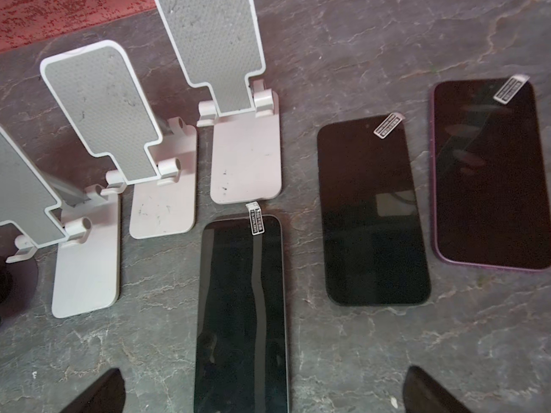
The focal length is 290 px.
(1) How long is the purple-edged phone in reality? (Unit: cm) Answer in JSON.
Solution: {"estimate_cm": 14}
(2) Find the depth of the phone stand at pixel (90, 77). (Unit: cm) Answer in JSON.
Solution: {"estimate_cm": 20}
